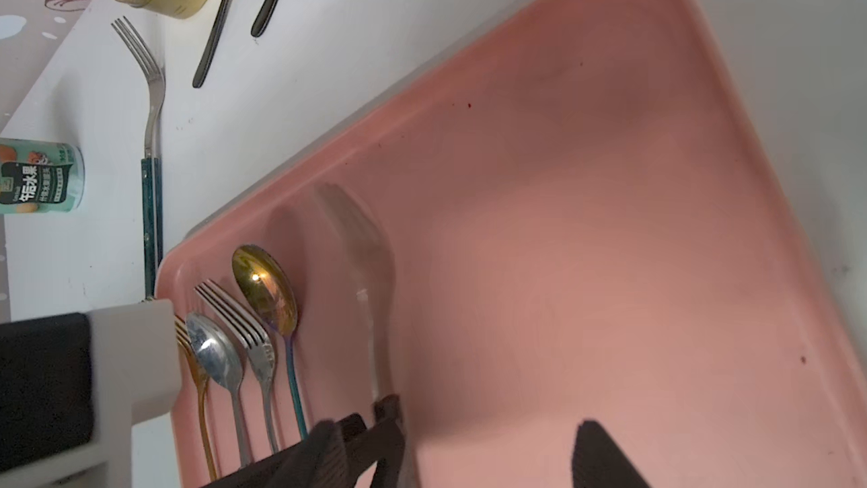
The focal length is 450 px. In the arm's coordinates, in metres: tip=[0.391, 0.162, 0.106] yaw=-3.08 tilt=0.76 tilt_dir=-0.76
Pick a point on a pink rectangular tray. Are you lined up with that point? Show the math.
Pink rectangular tray: pixel (609, 279)
Where the gripper would land if lowered vertically: (591, 344)
Error right in the picture: about 0.007 m
Error up in the picture: about 0.024 m
Picture right, in the arm's axes = (cos(yaw), sin(yaw)) = (cos(-3.08), sin(-3.08)) = (-0.998, -0.062)
Picture up, in the arm's axes = (-sin(yaw), cos(yaw)) = (0.062, -0.998)
Move = error right * picture right + error up * picture up = 0.007 * (-0.998, -0.062) + 0.024 * (0.062, -0.998) = (-0.005, -0.024) m
New position = tip + move = (0.391, 0.162) + (-0.005, -0.024) = (0.386, 0.138) m
Length of the move = sqrt((-0.005)^2 + (-0.024)^2) = 0.025 m
Lined up (within 0.02 m)? 0.025 >= 0.02, so no
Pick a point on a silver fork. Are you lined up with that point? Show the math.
Silver fork: pixel (151, 167)
Where the gripper would land if lowered vertically: (591, 344)
Error right in the picture: about -0.343 m
Error up in the picture: about 0.079 m
Picture right, in the arm's axes = (cos(yaw), sin(yaw)) = (cos(-3.08), sin(-3.08)) = (-0.998, -0.062)
Picture up, in the arm's axes = (-sin(yaw), cos(yaw)) = (0.062, -0.998)
Move = error right * picture right + error up * picture up = -0.343 * (-0.998, -0.062) + 0.079 * (0.062, -0.998) = (0.347, -0.058) m
New position = tip + move = (0.391, 0.162) + (0.347, -0.058) = (0.738, 0.104) m
Length of the move = sqrt(0.347^2 + (-0.058)^2) = 0.352 m
Lined up (within 0.02 m)? 0.352 >= 0.02, so no
